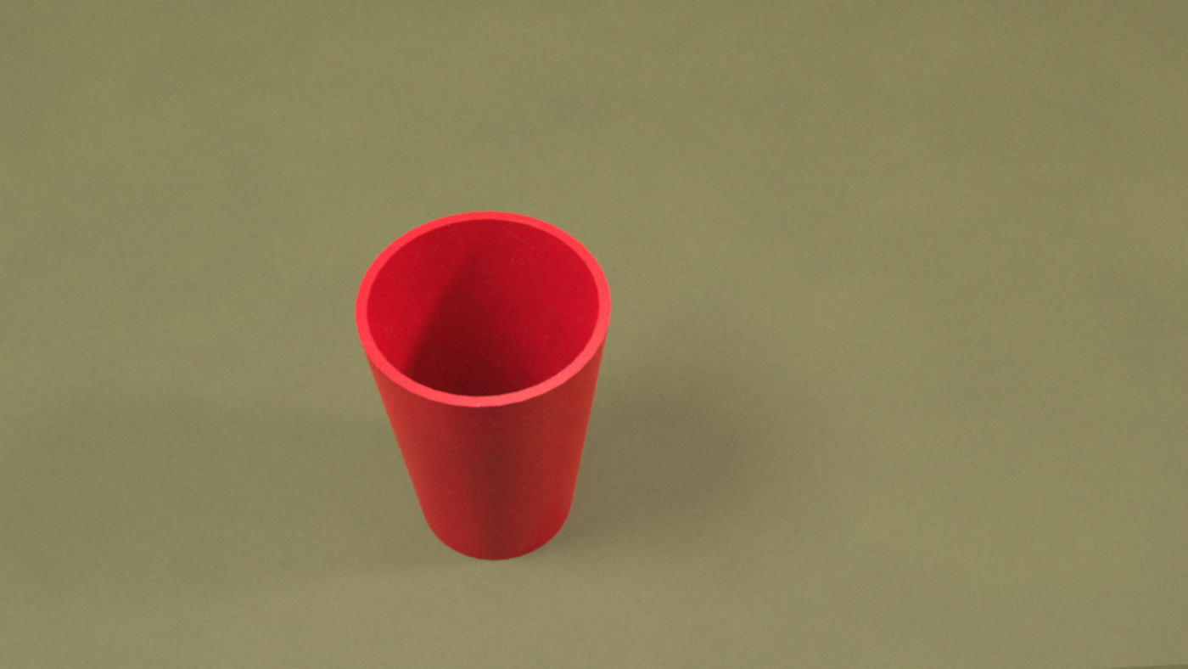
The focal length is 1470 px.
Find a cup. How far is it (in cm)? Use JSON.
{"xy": [487, 340], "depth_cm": 44.6}
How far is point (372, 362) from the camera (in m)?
0.382
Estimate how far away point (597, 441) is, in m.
0.479
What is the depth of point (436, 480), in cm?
41.4
